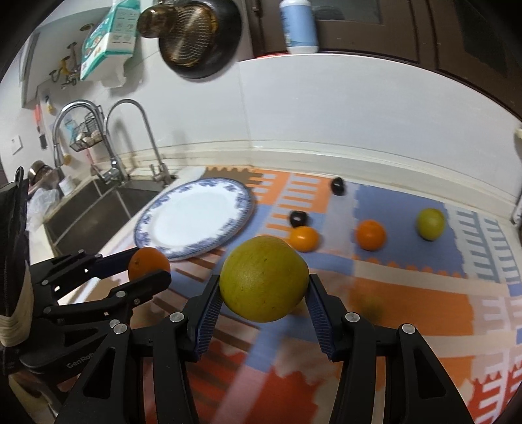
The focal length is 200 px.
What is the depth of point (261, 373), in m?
0.144
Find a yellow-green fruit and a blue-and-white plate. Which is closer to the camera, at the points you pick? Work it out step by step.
Yellow-green fruit: pixel (263, 279), depth ≈ 9.5 cm
Blue-and-white plate: pixel (192, 218), depth ≈ 32.6 cm
Depths: 9.5 < 32.6
Answer: yellow-green fruit
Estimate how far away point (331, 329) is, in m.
0.069
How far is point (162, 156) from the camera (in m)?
0.541
